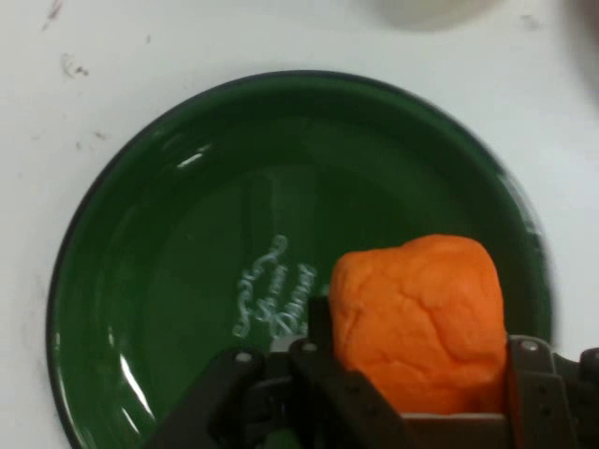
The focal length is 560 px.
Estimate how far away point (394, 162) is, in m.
0.272
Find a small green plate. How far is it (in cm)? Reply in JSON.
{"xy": [221, 219], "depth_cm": 28.7}
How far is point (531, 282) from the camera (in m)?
0.237
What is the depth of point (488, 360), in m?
0.135
